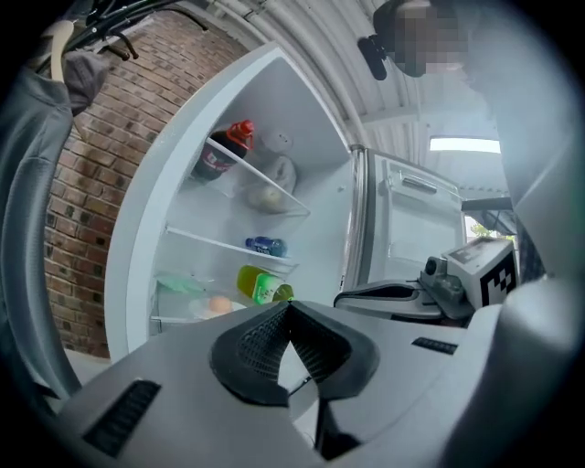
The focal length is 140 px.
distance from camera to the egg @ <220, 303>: 29 centimetres
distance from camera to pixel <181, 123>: 9 centimetres
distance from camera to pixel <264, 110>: 33 centimetres
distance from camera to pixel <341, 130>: 39 centimetres
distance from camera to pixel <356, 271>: 35 centimetres
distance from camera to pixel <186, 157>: 11 centimetres
